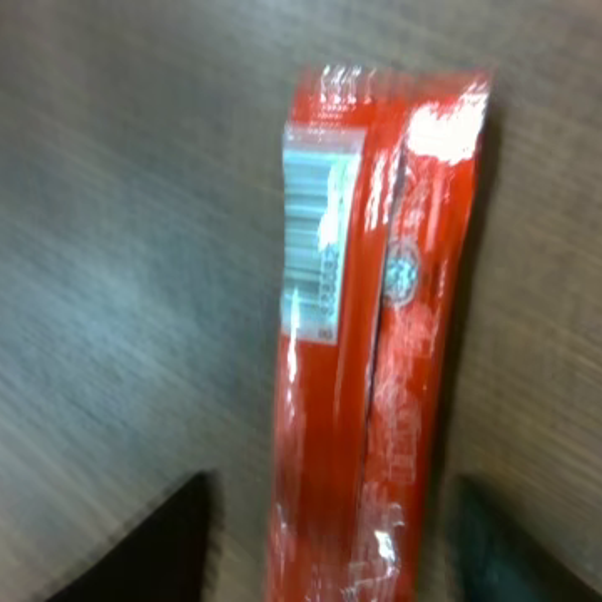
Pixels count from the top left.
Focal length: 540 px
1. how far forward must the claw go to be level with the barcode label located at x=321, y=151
0.8 centimeters
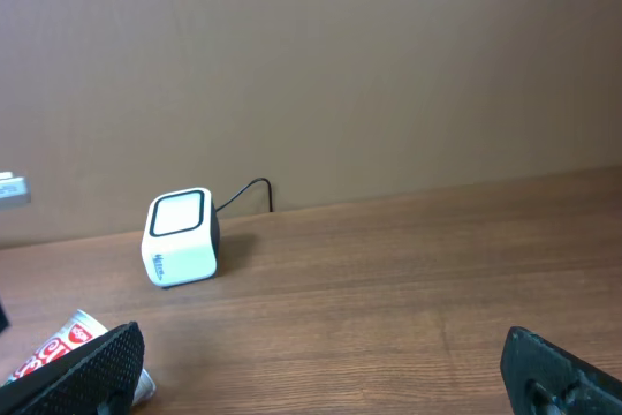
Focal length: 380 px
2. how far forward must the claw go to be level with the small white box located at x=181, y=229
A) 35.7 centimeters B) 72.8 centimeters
A
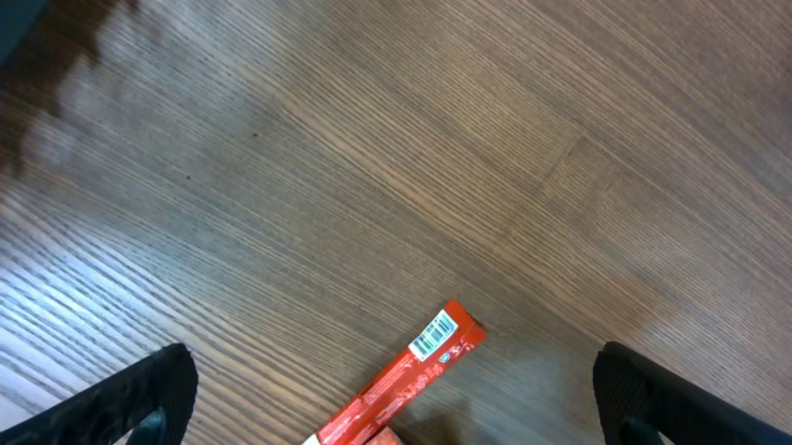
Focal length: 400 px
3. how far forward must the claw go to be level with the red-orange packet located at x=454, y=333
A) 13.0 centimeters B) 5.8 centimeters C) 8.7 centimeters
A
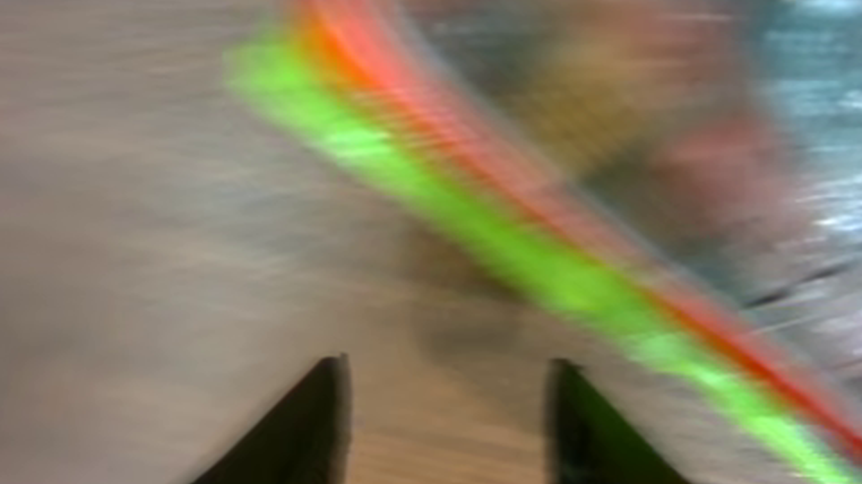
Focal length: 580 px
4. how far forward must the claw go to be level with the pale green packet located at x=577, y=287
1.1 centimeters
